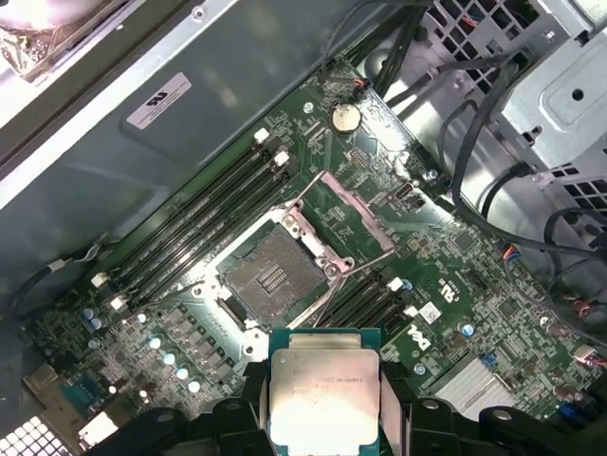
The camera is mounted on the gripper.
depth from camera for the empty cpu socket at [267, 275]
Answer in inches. About 10.6 in
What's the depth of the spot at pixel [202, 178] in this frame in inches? About 10.6 in
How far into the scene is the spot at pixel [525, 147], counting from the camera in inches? About 7.7 in
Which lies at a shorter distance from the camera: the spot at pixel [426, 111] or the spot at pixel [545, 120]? The spot at pixel [545, 120]
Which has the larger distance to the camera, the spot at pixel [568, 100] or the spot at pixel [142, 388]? The spot at pixel [142, 388]
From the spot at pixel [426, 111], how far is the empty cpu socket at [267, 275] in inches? About 6.8 in
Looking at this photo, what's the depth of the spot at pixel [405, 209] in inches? About 10.7 in
